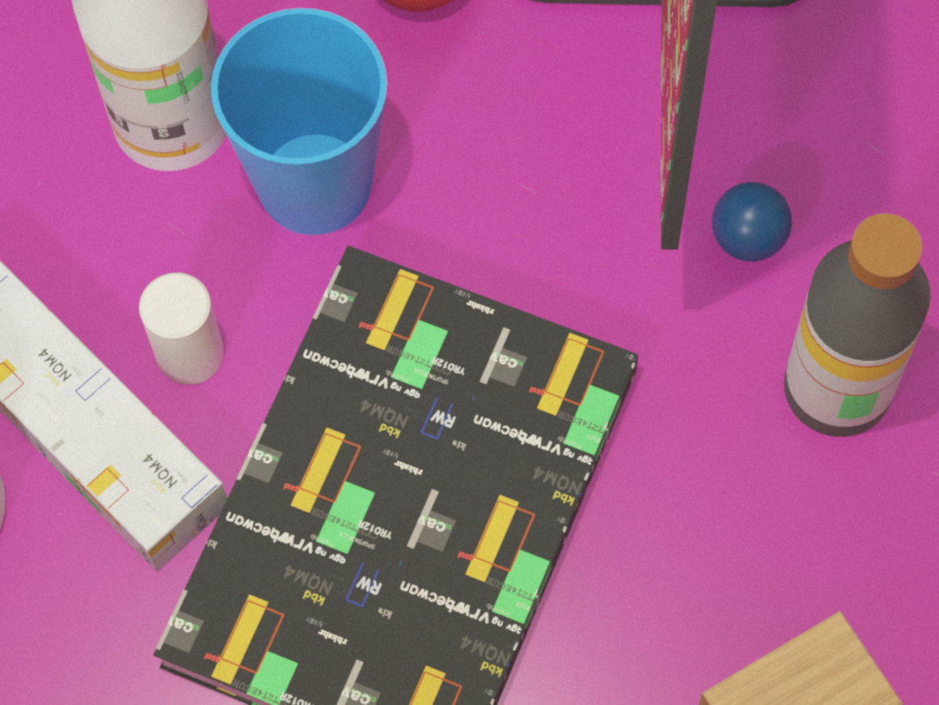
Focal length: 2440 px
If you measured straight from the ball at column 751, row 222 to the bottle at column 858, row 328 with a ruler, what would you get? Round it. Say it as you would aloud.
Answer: thirteen centimetres
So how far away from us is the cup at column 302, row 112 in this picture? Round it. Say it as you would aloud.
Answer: one hundred twenty-four centimetres
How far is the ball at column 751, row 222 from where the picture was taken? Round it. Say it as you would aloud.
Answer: one hundred twenty centimetres
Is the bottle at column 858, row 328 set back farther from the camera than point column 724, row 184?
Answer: no
